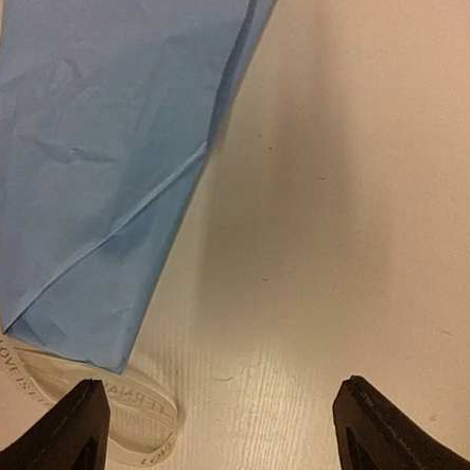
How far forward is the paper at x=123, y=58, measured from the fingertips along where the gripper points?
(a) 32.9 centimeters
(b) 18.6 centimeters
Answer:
(b)
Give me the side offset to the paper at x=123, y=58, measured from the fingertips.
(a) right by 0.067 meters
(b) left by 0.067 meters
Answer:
(b)
